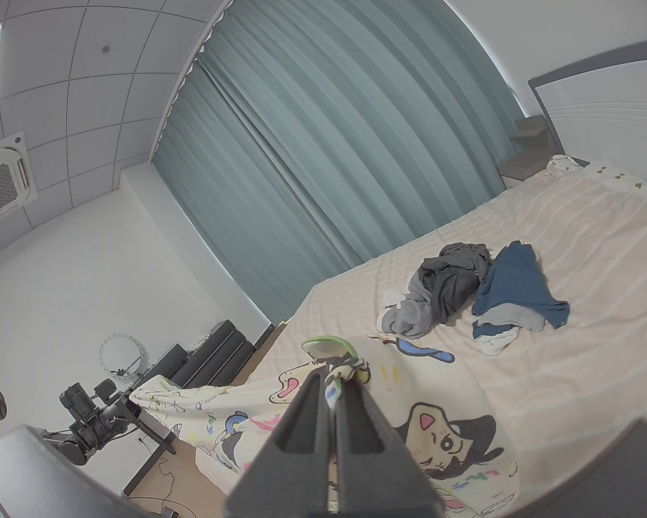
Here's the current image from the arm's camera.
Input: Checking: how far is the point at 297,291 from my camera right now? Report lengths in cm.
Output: Approximately 247.1 centimetres
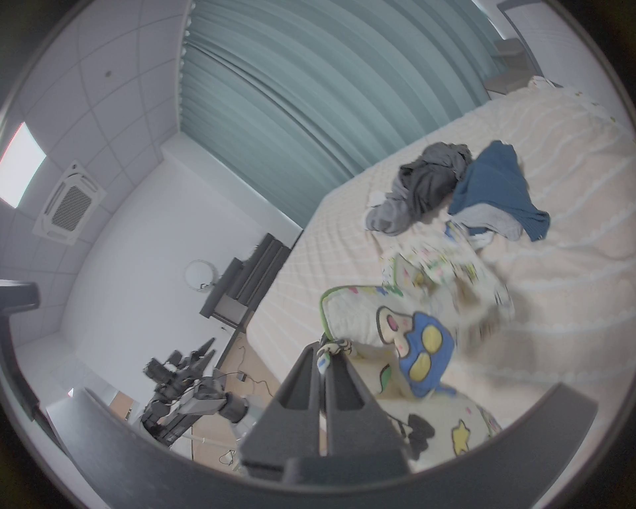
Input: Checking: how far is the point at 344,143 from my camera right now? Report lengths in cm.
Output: Approximately 141.3 centimetres
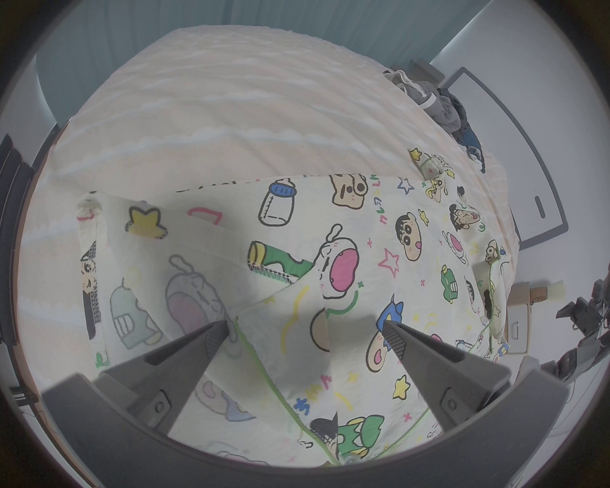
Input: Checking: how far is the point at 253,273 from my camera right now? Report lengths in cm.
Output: Approximately 9.5 centimetres
